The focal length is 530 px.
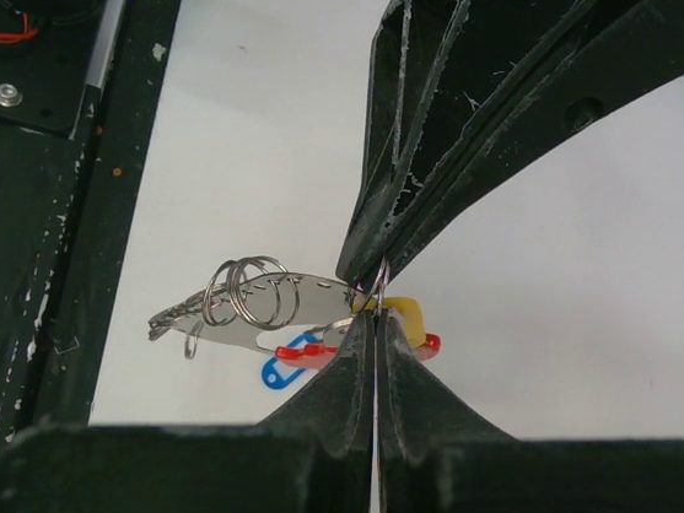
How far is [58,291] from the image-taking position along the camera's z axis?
1.097ft

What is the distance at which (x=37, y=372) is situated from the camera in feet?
1.043

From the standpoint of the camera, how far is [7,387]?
0.307 metres

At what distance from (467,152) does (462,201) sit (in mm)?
14

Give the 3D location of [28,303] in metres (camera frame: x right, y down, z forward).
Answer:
(-0.182, 0.028, 0.322)

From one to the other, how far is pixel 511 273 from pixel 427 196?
385 mm

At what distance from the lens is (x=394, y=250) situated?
146 mm

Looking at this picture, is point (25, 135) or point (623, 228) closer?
point (25, 135)

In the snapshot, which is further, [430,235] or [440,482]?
[430,235]

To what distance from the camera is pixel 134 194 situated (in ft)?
1.215

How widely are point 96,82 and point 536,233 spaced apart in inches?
15.77

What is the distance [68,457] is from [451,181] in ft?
0.362

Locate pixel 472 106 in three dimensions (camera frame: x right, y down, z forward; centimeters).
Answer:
(2.9, -3.3, 11.5)

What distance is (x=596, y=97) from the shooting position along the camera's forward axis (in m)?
0.107

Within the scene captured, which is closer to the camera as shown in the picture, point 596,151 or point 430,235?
point 430,235

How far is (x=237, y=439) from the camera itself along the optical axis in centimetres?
3.3

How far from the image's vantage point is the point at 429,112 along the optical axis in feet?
0.386

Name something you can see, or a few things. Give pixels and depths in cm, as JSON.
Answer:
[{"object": "blue key", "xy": [280, 373], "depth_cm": 37.4}]
